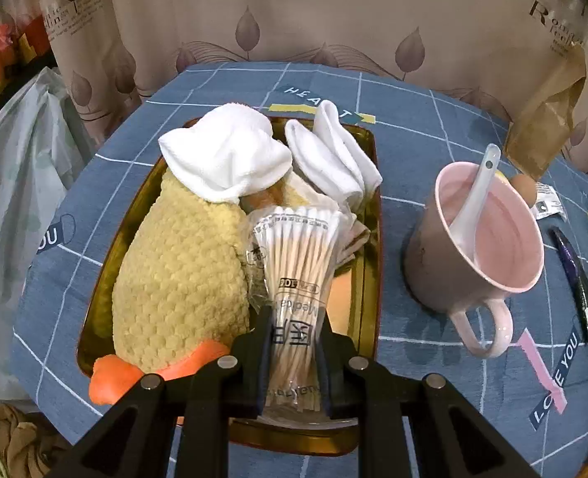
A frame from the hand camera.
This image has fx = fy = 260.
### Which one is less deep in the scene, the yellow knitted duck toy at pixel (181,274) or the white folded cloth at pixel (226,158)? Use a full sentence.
In this photo, of the yellow knitted duck toy at pixel (181,274) and the white folded cloth at pixel (226,158), the one closer to the camera is the yellow knitted duck toy.

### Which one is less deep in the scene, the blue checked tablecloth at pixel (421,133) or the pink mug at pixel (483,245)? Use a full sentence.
In this photo, of the blue checked tablecloth at pixel (421,133) and the pink mug at pixel (483,245), the one closer to the camera is the pink mug.

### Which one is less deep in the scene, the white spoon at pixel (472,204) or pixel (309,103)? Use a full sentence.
In this photo, of the white spoon at pixel (472,204) and pixel (309,103), the one closer to the camera is the white spoon at pixel (472,204).

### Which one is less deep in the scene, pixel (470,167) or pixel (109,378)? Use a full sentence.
In this photo, of pixel (470,167) and pixel (109,378), the one closer to the camera is pixel (109,378).

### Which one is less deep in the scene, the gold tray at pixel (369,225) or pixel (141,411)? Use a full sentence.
In this photo, of the gold tray at pixel (369,225) and pixel (141,411), the one closer to the camera is pixel (141,411).

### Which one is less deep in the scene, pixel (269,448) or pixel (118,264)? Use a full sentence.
In this photo, of pixel (269,448) and pixel (118,264), the one closer to the camera is pixel (269,448).

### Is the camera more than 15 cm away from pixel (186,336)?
no

